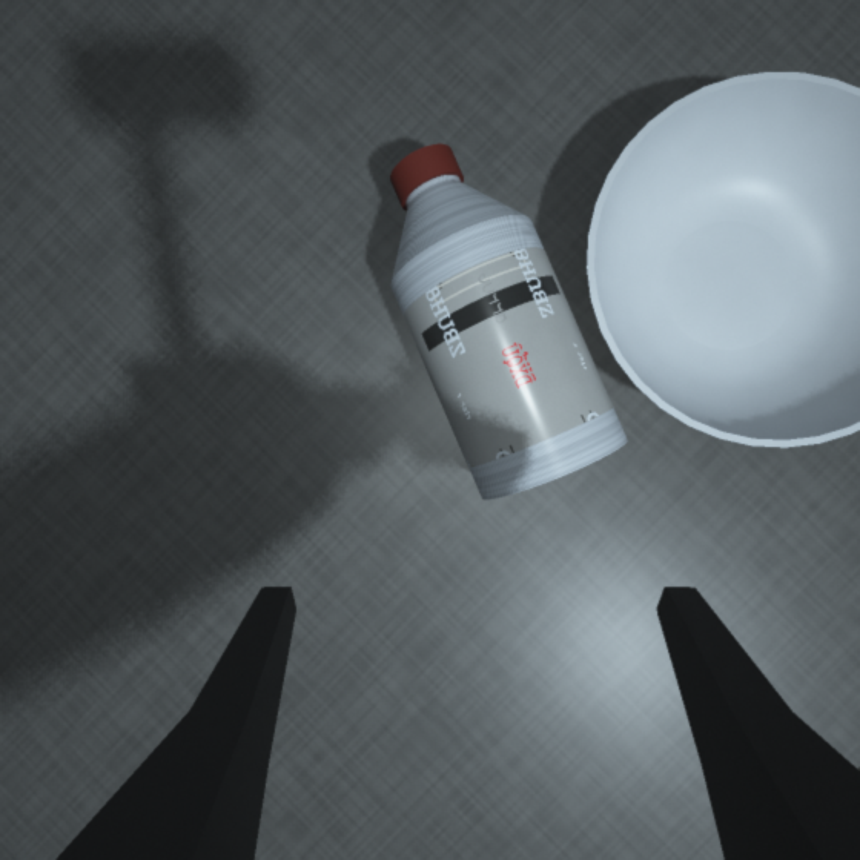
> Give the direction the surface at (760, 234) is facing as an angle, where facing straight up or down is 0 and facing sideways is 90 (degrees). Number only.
1
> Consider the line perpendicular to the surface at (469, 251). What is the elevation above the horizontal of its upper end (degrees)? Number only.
89
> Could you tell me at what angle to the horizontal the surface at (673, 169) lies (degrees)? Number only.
46
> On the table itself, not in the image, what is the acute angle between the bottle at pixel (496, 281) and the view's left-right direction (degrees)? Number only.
67
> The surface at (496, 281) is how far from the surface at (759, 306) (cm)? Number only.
15
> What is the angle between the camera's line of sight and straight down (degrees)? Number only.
2
